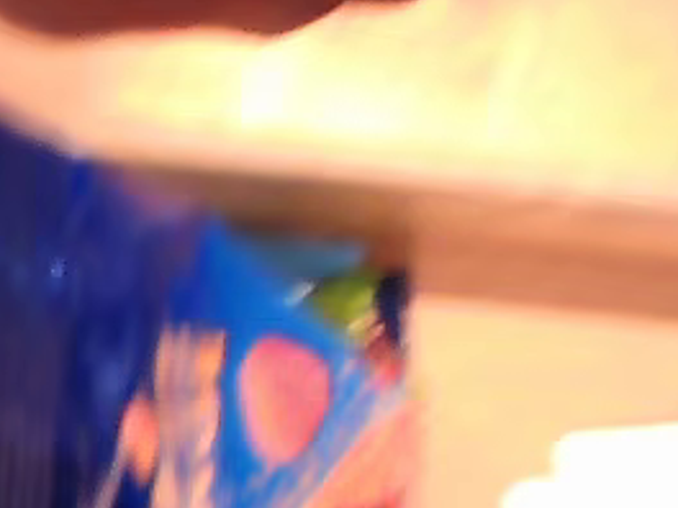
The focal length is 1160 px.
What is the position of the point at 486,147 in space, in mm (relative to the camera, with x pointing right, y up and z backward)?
(29, 21, -231)

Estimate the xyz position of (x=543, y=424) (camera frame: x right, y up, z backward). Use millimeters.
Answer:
(41, -34, -229)

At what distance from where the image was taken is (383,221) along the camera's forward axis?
0.205 metres

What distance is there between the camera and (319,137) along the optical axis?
225 millimetres

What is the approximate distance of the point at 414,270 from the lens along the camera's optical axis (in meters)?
0.227

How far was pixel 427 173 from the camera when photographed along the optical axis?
0.173m

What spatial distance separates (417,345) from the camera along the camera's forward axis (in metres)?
0.225

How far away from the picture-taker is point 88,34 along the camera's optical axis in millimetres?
218

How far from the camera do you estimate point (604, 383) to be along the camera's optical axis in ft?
0.762

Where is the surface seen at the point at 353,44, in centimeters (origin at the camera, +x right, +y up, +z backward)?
(0.3, 4.0, -22.8)

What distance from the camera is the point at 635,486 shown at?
232 mm

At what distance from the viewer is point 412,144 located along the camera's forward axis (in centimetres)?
22.8
